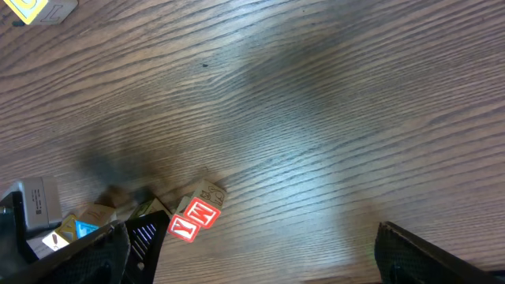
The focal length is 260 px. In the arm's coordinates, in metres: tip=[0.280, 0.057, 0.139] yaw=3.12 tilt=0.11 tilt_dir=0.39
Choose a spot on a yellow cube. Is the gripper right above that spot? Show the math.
Yellow cube: pixel (39, 12)
Where the gripper would land: (268, 104)
Gap right in the picture ≈ -0.168 m
Gap up in the picture ≈ 0.073 m
Picture right, in the arm's axes = (cos(yaw), sin(yaw)) = (cos(3.12), sin(3.12)) = (-1.000, 0.022)
Picture up, in the arm's axes = (-sin(yaw), cos(yaw)) = (-0.022, -1.000)
Move = gap right · picture right + gap up · picture up = -0.168 · (-1.000, 0.022) + 0.073 · (-0.022, -1.000) = (0.166, -0.077) m
Target = tip + move = (0.280, 0.057) + (0.166, -0.077) = (0.446, -0.020) m
Distance to move = √(0.166² + (-0.077)²) = 0.183 m
Lined up (within 0.02 m)? 0.183 ≥ 0.02, so no
